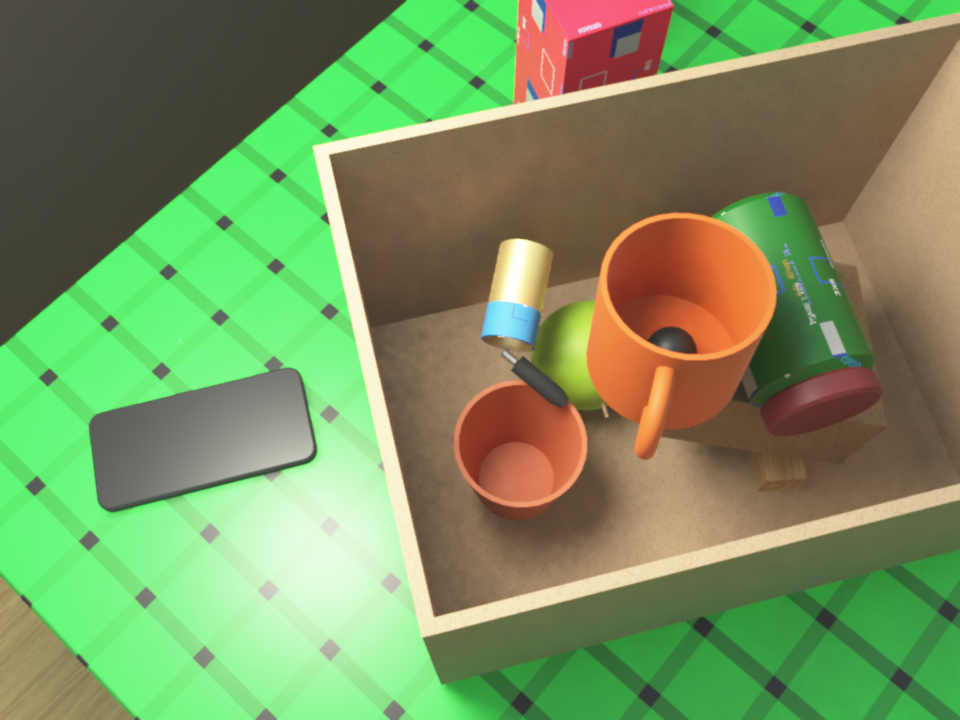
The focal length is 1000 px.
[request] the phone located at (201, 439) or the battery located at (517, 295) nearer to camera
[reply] battery
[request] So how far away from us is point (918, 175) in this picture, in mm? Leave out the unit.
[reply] 646
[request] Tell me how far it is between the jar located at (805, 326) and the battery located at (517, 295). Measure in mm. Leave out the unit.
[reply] 163
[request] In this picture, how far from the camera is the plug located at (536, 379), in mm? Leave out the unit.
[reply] 607
